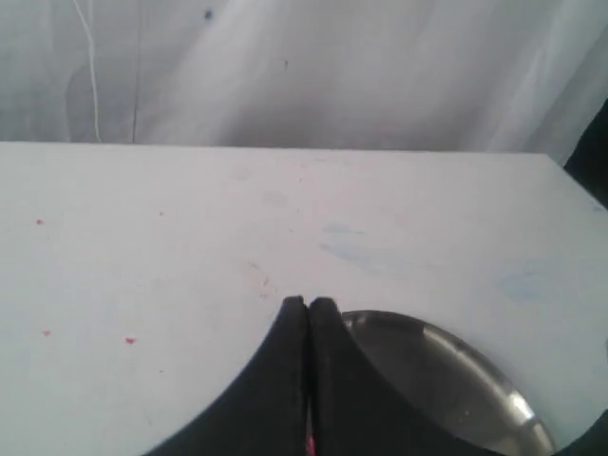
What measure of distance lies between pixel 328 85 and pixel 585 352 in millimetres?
474

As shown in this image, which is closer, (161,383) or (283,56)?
(161,383)

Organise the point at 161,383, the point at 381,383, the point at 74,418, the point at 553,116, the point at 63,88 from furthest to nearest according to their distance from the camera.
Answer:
the point at 553,116 → the point at 63,88 → the point at 161,383 → the point at 74,418 → the point at 381,383

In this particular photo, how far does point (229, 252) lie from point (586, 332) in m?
0.408

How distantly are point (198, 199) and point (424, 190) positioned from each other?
1.070ft

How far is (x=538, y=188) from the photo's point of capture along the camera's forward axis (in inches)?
30.04

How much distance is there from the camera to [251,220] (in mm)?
530

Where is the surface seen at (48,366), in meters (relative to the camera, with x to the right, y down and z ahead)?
(-0.188, 0.118, 0.350)

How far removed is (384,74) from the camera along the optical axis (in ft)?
2.359

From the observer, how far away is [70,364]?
1.167 ft

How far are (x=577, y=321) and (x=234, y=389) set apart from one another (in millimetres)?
574

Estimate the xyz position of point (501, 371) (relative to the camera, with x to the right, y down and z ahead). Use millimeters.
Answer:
(185, 154, 441)

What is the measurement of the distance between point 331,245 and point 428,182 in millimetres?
237

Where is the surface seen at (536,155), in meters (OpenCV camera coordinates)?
(0.428, -0.094, 0.866)

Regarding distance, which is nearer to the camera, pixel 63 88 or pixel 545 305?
pixel 545 305

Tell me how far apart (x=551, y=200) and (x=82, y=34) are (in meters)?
0.708

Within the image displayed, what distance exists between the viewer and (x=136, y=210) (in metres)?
0.496

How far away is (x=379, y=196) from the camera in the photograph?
0.633 metres

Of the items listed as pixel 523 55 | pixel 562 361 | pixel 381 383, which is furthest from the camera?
pixel 523 55

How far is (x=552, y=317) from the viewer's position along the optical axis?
1.753ft

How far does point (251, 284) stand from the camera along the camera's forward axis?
0.459m

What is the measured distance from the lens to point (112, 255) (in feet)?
1.458

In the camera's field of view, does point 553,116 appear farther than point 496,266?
Yes
